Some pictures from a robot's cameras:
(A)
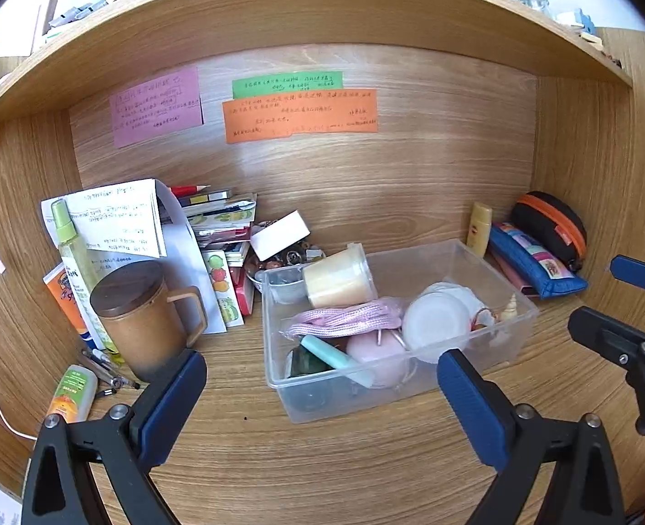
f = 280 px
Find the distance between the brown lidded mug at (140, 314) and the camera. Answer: Looks like 8.7 in.
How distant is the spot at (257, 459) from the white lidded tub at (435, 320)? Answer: Straight line: 7.8 in.
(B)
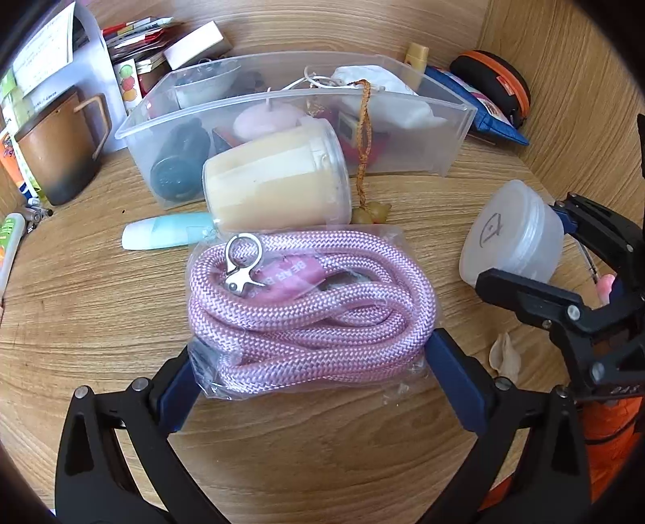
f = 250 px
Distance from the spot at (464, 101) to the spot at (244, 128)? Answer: ~6.9 in
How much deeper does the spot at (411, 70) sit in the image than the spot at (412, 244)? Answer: Around 1.2 in deeper.
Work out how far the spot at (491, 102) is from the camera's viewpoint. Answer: 9.3 in.
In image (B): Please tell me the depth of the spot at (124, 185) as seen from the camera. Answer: That's 6.8 in.
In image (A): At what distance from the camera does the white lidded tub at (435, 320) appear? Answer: About 9.0 in.
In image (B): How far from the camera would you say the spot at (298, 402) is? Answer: Estimated at 4.0 in.
